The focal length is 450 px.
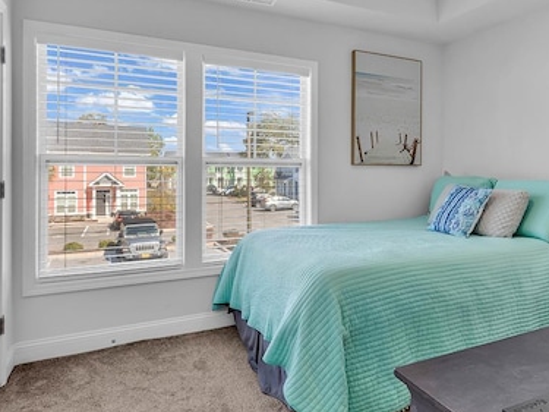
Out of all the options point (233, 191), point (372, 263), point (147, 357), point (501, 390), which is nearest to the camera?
point (501, 390)

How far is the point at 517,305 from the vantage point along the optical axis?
7.53 ft

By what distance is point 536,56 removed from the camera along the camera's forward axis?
3260mm

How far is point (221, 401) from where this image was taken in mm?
2501

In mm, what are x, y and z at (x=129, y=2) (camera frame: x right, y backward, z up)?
(-1000, -3287, 1439)

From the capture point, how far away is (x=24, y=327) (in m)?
3.20

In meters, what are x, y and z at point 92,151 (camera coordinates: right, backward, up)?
(-1.21, -3.31, 0.38)

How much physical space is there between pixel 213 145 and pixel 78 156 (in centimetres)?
90

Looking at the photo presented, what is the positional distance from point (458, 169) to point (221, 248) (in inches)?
91.1

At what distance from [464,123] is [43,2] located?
346 cm

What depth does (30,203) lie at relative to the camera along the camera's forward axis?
3.16 metres

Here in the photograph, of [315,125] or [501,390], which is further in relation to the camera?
[315,125]

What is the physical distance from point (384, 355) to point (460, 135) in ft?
9.21

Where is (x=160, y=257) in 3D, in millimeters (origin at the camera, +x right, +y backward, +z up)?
(-801, -3510, -360)

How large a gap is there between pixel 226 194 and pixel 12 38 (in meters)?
1.68

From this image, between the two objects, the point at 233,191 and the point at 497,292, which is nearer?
the point at 497,292

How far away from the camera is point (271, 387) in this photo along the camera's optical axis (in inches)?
94.9

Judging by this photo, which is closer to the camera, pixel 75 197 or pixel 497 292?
pixel 497 292

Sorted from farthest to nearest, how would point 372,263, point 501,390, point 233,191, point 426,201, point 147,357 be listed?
1. point 426,201
2. point 233,191
3. point 147,357
4. point 372,263
5. point 501,390

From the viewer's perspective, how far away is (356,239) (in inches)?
113

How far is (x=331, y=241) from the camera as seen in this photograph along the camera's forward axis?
282cm

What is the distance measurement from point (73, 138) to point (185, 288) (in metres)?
1.29

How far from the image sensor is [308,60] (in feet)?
12.3
